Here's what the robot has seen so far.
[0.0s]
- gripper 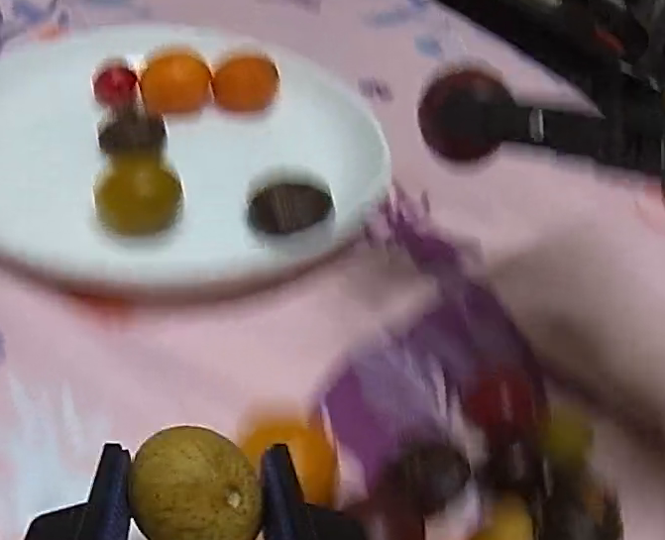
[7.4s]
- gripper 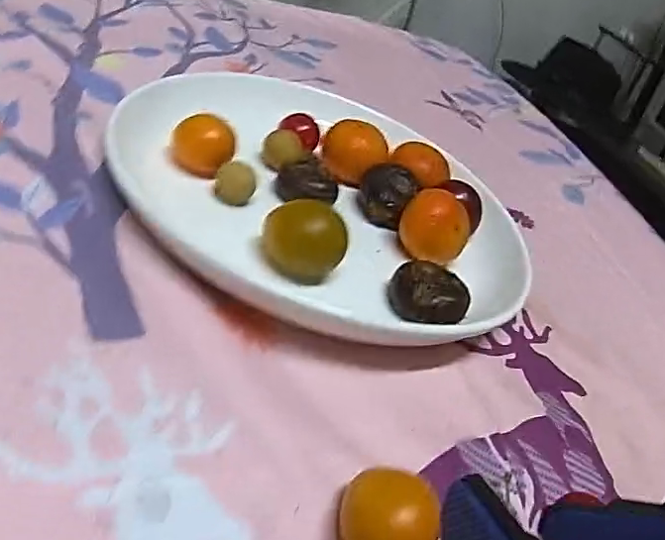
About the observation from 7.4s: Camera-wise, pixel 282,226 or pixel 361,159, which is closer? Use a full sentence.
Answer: Looking at pixel 282,226 and pixel 361,159, the camera sits closer to pixel 282,226.
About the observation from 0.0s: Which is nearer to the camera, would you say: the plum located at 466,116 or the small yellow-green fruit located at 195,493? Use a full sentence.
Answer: In the depth comparison of the plum located at 466,116 and the small yellow-green fruit located at 195,493, the closer one is the small yellow-green fruit.
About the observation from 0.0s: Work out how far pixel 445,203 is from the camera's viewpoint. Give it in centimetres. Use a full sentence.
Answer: The camera depth at pixel 445,203 is 37.0cm.
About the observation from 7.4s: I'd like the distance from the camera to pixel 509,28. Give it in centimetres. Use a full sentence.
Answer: The camera depth at pixel 509,28 is 137.5cm.
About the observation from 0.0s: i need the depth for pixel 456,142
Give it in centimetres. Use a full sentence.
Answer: From the lens, pixel 456,142 is about 20.8cm away.
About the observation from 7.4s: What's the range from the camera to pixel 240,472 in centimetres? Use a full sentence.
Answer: Seen from the camera, pixel 240,472 lies at a depth of 21.1cm.
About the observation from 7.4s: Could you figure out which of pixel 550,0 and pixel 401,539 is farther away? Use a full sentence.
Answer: Depth comparison of pixel 550,0 and pixel 401,539: the farther is pixel 550,0.
